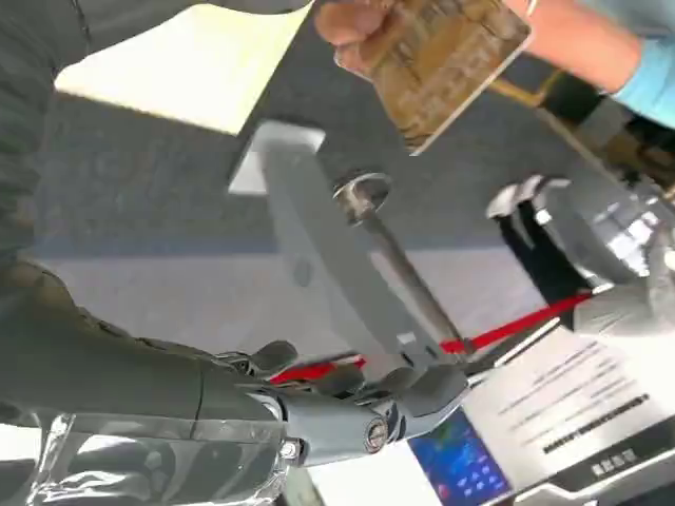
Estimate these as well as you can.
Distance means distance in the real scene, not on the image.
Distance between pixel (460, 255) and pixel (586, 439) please About 422 centimeters.
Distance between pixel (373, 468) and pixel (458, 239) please About 172 centimeters.
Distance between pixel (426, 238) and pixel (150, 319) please About 168 centimeters.
